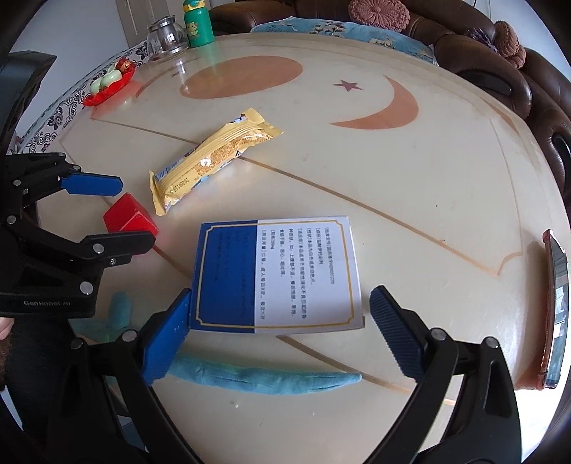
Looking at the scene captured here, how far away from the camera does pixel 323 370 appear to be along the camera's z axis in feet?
0.322

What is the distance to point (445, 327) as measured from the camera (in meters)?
0.101

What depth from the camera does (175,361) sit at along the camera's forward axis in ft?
0.303

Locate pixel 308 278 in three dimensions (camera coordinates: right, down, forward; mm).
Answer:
(11, 23, 103)

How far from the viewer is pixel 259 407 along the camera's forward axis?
89 millimetres

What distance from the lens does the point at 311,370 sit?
99 millimetres

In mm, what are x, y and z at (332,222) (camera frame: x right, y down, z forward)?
(25, -4, 117)

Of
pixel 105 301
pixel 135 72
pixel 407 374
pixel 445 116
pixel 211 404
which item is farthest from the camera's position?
pixel 135 72

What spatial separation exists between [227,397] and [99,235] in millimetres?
115

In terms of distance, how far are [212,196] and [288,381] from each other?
13.4 cm

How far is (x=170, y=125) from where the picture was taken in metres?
0.221

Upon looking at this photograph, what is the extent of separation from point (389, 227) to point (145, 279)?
0.568 feet

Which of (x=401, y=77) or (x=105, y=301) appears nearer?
(x=105, y=301)

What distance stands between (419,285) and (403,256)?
22mm

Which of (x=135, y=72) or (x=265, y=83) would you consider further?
(x=135, y=72)

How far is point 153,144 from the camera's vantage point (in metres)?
0.205

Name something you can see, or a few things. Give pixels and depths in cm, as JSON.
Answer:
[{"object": "light-blue fabric strip", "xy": [264, 378], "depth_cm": 8.9}, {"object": "blue-and-white box", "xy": [277, 277], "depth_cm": 10.4}]

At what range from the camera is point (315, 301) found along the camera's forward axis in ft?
0.320
